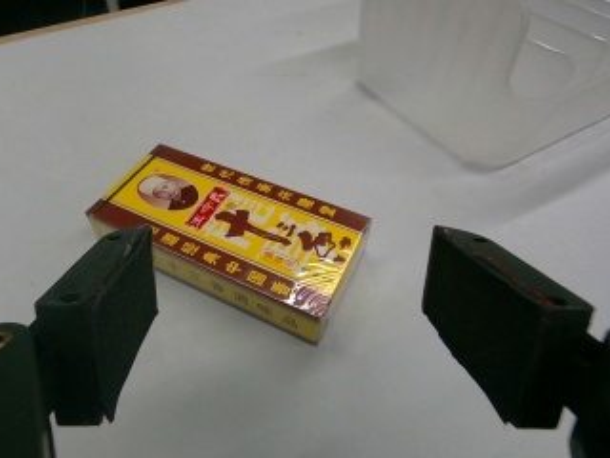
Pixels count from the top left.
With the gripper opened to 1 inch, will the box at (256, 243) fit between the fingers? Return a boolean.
False
